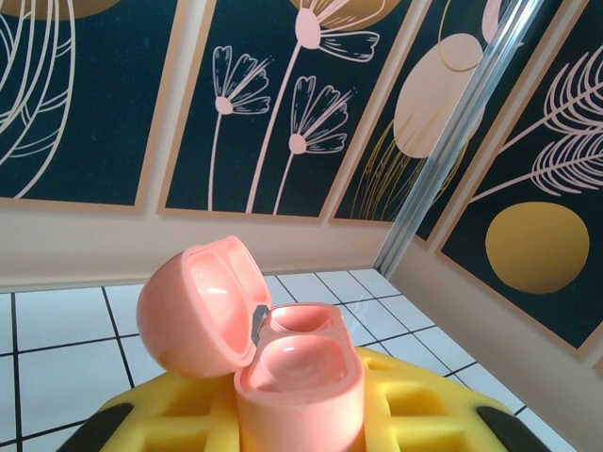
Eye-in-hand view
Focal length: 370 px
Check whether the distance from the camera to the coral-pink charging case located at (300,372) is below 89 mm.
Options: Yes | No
Yes
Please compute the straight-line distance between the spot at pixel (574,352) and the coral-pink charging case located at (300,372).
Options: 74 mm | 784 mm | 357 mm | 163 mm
784 mm
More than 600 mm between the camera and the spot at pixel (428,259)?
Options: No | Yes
Yes
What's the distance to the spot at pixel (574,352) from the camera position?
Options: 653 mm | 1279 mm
653 mm
